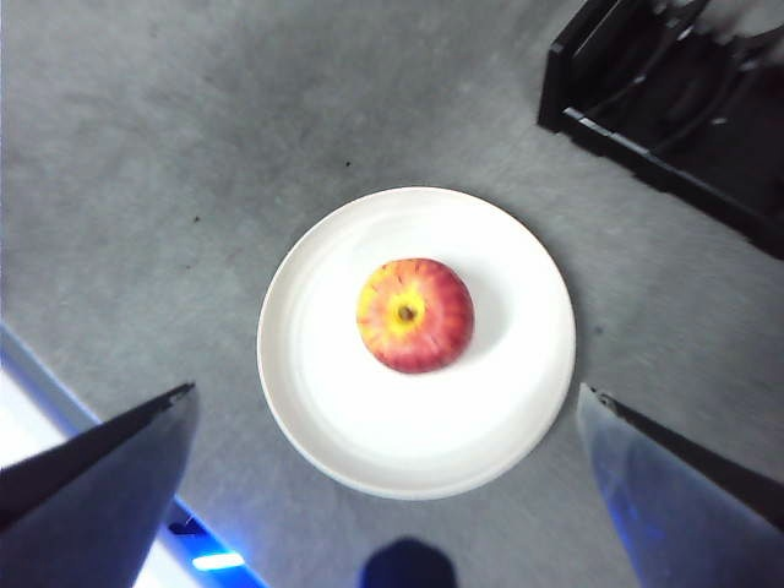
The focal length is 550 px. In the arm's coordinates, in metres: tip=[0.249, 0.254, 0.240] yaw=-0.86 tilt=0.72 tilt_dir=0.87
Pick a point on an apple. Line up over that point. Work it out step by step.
Apple: at (414, 306)
Going straight down, the gripper lands at: (444, 454)
Offset right in the picture ≈ -0.013 m
Offset up in the picture ≈ 0.077 m
Picture right, in the arm's axes = (cos(yaw), sin(yaw)) = (cos(-0.86), sin(-0.86)) = (0.652, -0.758)
Picture up, in the arm's axes = (-sin(yaw), cos(yaw)) = (0.758, 0.652)
Move = offset right × picture right + offset up × picture up = -0.013 × (0.652, -0.758) + 0.077 × (0.758, 0.652) = (0.050, 0.060) m
New position = tip + move = (0.249, 0.254) + (0.050, 0.060) = (0.299, 0.314) m
Length of the move = √(0.050² + 0.060²) = 0.078 m
Lined up to begin with (within 0.02 m)? 0.078 ≥ 0.02, so no
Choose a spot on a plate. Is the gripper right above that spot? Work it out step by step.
Plate: at (390, 434)
Going straight down, the gripper lands at: (444, 454)
Offset right in the picture ≈ -0.033 m
Offset up in the picture ≈ 0.012 m
Picture right, in the arm's axes = (cos(yaw), sin(yaw)) = (cos(-0.86), sin(-0.86)) = (0.652, -0.758)
Picture up, in the arm's axes = (-sin(yaw), cos(yaw)) = (0.758, 0.652)
Move = offset right × picture right + offset up × picture up = -0.033 × (0.652, -0.758) + 0.012 × (0.758, 0.652) = (-0.012, 0.033) m
New position = tip + move = (0.249, 0.254) + (-0.012, 0.033) = (0.237, 0.287) m
Length of the move = √((-0.012)² + 0.033²) = 0.035 m
Lined up (within 0.02 m)? 0.035 ≥ 0.02, so no
